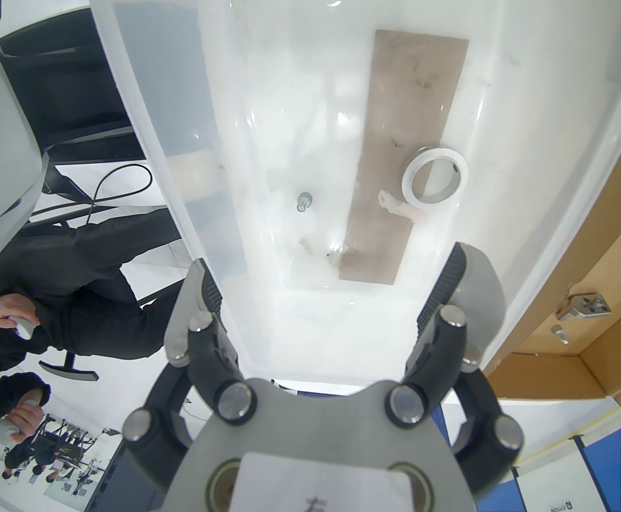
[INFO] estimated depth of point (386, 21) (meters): 0.13
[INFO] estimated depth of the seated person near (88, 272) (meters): 0.60
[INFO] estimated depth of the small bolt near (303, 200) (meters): 0.20
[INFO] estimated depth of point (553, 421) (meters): 2.05
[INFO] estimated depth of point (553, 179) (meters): 0.18
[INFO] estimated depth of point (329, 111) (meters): 0.17
